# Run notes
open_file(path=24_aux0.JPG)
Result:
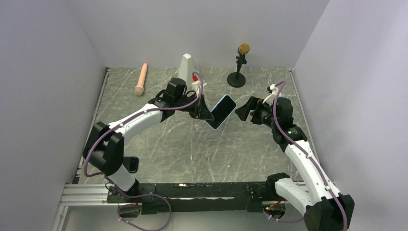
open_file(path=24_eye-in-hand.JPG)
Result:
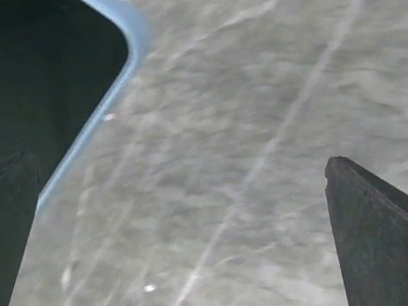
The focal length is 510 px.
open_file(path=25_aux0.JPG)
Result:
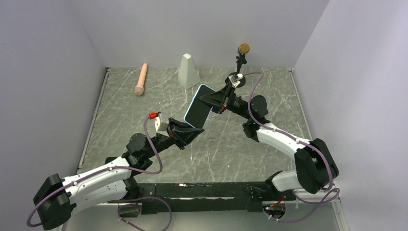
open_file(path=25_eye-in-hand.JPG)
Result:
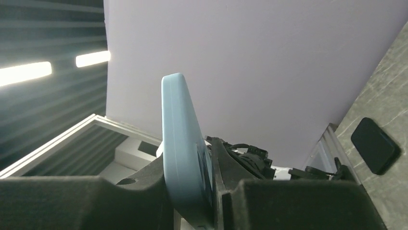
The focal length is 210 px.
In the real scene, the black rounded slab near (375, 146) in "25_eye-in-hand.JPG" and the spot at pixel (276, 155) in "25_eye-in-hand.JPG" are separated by 386 millimeters, point to point.
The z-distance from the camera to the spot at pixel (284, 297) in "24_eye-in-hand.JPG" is 341 millimeters.
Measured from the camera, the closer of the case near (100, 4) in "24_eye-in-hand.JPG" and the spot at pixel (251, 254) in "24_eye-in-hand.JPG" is the case near (100, 4) in "24_eye-in-hand.JPG".
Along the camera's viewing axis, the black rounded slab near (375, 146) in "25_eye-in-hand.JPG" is 462 millimeters out.
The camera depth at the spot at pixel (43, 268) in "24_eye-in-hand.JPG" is 456 millimeters.
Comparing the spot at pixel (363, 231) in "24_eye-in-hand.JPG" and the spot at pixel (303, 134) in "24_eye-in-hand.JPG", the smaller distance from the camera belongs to the spot at pixel (363, 231) in "24_eye-in-hand.JPG".
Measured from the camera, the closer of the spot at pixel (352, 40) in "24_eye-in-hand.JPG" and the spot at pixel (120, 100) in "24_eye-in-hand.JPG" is the spot at pixel (352, 40) in "24_eye-in-hand.JPG".
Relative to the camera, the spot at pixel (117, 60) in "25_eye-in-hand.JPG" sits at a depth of 811 millimeters.
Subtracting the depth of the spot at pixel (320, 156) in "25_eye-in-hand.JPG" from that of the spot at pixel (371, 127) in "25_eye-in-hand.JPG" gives -212 millimeters.
